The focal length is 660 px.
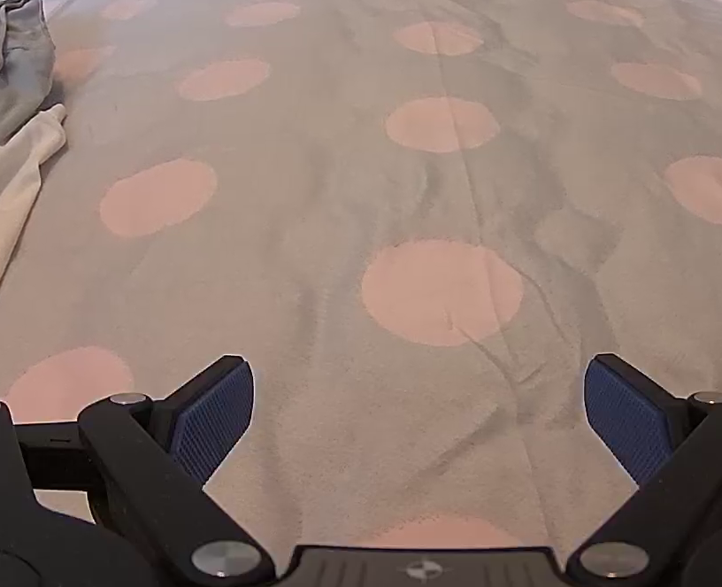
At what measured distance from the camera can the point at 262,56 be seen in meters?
0.509

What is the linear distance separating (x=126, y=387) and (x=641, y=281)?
0.236 m

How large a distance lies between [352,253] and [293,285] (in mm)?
34

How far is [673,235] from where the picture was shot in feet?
1.018

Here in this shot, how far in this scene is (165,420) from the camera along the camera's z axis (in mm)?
105

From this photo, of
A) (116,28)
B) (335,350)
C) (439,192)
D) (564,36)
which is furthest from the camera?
(116,28)

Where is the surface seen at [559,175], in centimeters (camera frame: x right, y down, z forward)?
(11.1, -6.5, 35.6)

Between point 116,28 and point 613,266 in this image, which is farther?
point 116,28

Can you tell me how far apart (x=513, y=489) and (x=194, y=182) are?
0.253 metres

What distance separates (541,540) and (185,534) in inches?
6.59

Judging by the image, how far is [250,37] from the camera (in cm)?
54.1

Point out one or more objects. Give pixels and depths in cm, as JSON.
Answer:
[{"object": "grey spread", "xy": [418, 112], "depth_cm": 41.9}]

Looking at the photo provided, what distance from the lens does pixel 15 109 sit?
1.347 feet

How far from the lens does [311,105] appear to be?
17.20 inches

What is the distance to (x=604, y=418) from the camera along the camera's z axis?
13.0cm

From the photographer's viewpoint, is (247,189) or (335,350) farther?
(247,189)

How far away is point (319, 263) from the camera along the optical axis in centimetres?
31.8

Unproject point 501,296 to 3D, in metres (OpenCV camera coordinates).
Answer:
(0.062, 0.002, 0.292)
